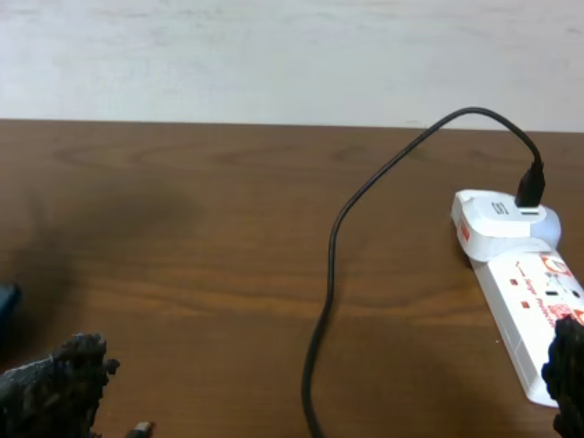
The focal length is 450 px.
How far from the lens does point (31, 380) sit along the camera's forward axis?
0.077m

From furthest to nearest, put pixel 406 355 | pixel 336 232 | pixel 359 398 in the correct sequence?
pixel 336 232 → pixel 406 355 → pixel 359 398

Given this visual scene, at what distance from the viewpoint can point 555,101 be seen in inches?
21.51

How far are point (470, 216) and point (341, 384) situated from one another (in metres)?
0.152

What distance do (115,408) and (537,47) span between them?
1.847 feet

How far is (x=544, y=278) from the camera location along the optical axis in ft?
0.999

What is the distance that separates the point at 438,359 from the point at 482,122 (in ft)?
1.304

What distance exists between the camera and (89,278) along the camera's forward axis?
361 millimetres

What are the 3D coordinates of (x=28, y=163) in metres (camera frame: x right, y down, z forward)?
(-0.302, -0.064, 0.525)

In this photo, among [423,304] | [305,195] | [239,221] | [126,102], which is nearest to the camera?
[423,304]

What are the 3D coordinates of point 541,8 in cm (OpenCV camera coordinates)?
(28.6, -24.0, 49.0)

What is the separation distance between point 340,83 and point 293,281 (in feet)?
1.020

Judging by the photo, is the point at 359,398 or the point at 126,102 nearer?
the point at 359,398

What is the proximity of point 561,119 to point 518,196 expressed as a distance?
1.037ft

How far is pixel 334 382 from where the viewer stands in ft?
0.902

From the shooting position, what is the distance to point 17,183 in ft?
1.604

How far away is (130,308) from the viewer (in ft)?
1.090

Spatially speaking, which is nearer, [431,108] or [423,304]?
[423,304]

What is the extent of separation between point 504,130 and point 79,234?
516 mm

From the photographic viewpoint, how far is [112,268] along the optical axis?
14.56 inches

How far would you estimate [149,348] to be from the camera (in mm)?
300

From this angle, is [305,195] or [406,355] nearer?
[406,355]

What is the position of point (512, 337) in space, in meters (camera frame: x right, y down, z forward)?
(0.141, 0.076, 0.280)
